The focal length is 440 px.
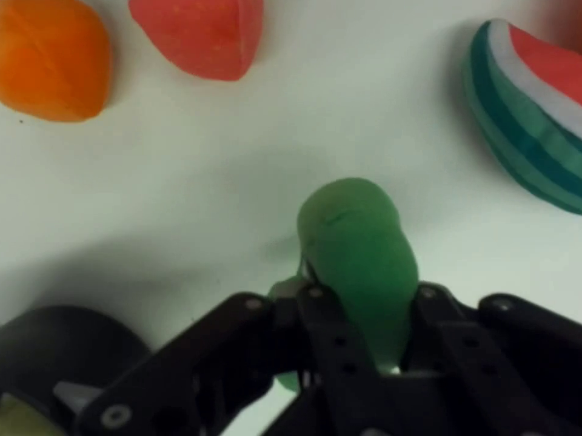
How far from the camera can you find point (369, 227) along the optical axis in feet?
0.47

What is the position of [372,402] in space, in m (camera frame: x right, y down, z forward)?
(0.014, 0.032, 0.079)

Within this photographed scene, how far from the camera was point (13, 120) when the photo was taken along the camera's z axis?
8.49 inches

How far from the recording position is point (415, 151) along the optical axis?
0.22 m

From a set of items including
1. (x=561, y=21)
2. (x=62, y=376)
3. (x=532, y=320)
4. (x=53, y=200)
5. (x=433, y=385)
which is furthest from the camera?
(x=53, y=200)

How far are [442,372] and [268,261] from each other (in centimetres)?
13.9

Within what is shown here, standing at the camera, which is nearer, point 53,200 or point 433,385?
point 433,385

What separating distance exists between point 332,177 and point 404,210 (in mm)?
39

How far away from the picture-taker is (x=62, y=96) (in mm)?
179

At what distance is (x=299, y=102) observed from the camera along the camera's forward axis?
0.695 ft

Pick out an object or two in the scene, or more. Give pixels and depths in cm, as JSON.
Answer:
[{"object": "green pear plush toy", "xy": [357, 255], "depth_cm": 13.5}]

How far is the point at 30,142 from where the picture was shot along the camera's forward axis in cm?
21.8

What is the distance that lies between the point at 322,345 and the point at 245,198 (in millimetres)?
134

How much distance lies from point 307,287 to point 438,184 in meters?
0.12

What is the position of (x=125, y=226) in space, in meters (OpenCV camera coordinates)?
(-0.086, 0.004, 0.227)

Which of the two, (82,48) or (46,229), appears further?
(46,229)

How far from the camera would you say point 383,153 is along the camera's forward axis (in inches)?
8.52

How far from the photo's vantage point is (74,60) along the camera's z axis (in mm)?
176
